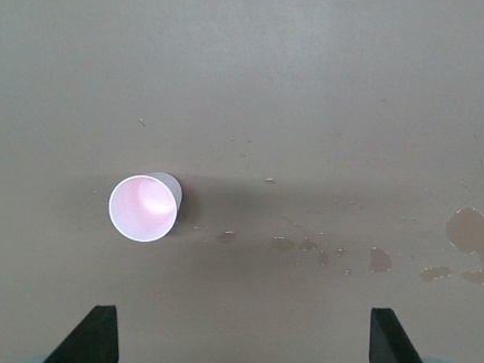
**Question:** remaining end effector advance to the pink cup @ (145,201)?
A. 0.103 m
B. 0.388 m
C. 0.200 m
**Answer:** B

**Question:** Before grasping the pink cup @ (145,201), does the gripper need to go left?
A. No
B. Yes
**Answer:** B

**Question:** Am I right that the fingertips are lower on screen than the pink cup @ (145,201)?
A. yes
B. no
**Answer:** A

